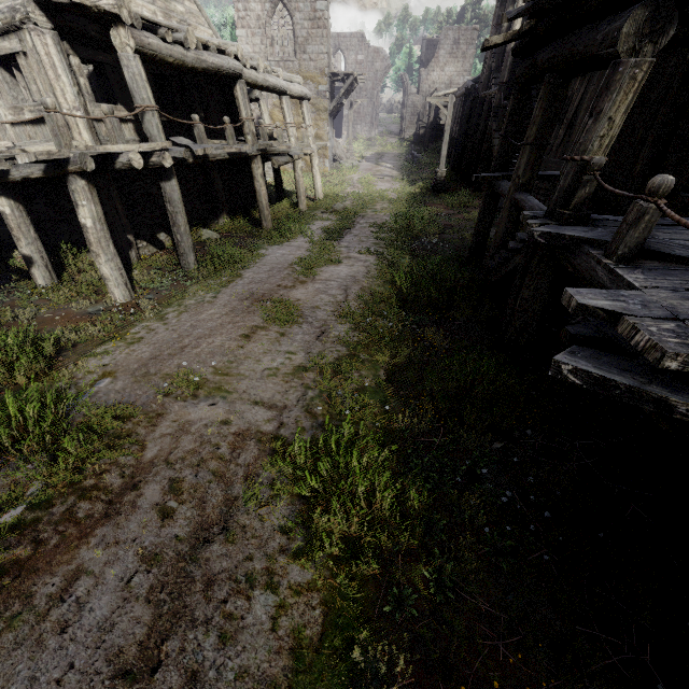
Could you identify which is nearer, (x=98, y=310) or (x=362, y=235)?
(x=98, y=310)

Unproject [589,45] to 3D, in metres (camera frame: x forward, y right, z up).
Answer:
(4.55, 3.24, 3.95)

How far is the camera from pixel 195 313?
659 centimetres

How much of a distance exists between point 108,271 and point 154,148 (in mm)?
2983

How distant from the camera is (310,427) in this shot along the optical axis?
4047 mm

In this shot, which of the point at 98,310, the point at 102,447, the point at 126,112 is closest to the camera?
the point at 102,447

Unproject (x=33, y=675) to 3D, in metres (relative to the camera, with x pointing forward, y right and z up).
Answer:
(2.17, -1.95, -2.08)

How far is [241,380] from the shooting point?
482cm

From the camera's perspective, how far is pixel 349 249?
34.4ft

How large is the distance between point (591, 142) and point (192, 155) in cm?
862

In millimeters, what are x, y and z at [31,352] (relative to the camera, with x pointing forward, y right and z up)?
(5094, -4624, -119)

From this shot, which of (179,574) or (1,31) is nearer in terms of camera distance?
(179,574)

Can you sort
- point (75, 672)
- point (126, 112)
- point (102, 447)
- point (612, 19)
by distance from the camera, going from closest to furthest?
point (75, 672) → point (102, 447) → point (612, 19) → point (126, 112)

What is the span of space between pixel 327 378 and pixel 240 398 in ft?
3.95

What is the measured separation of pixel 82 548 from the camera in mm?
2848

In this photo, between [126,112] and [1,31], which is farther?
[126,112]

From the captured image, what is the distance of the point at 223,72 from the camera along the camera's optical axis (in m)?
10.1

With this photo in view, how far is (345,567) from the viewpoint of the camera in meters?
2.76

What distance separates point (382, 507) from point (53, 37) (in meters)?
11.5

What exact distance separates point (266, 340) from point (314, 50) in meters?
26.2

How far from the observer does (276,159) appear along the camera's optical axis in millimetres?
13727

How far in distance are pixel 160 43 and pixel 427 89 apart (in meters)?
45.3

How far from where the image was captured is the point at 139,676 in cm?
215
